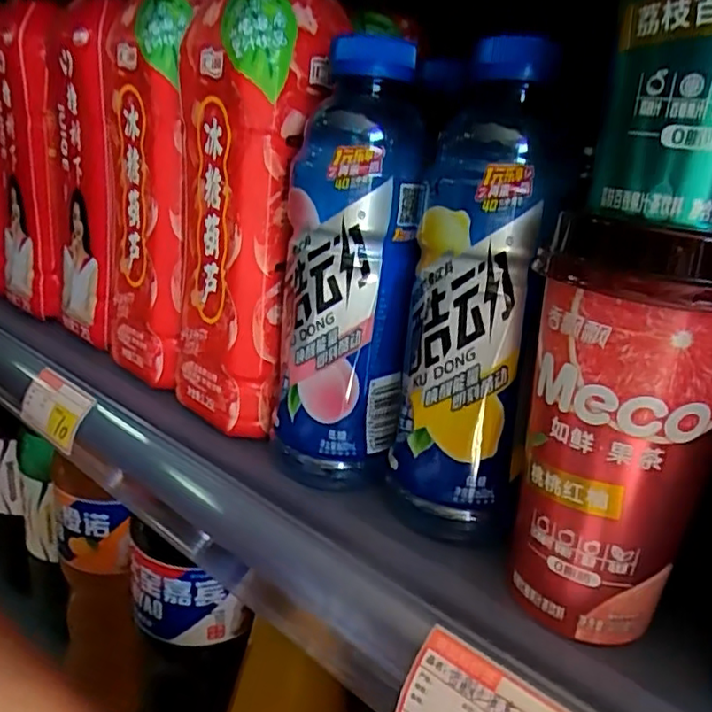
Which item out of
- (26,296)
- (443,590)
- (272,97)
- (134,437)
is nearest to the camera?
(443,590)

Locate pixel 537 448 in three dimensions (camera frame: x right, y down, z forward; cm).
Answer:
(6.7, 3.4, 23.5)

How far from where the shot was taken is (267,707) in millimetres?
485

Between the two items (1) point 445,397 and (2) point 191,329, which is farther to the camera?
(2) point 191,329

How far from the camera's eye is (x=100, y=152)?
0.42 m

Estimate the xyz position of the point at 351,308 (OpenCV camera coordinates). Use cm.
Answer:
(-0.2, -2.2, 29.3)

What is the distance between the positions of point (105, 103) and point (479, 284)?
0.953 feet

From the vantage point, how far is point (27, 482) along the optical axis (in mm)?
623

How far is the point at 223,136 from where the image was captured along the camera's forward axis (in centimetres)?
32.1

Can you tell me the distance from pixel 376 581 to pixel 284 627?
0.159 ft

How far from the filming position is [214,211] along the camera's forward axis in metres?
0.34

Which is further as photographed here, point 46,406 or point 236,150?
point 46,406

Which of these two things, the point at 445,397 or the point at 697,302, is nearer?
the point at 697,302

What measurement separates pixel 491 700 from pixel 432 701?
23mm

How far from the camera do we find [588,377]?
209 millimetres

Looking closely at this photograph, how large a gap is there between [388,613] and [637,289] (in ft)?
0.55

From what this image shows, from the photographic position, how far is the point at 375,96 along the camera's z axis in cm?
29.1

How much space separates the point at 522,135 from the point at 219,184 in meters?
0.16

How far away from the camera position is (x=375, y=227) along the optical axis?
0.935 feet

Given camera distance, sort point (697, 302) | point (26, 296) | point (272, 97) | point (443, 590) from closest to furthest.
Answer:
point (697, 302) → point (443, 590) → point (272, 97) → point (26, 296)

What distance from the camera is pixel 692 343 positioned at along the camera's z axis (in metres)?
0.19

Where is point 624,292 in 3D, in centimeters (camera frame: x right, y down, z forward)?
(8.1, -1.9, 19.1)
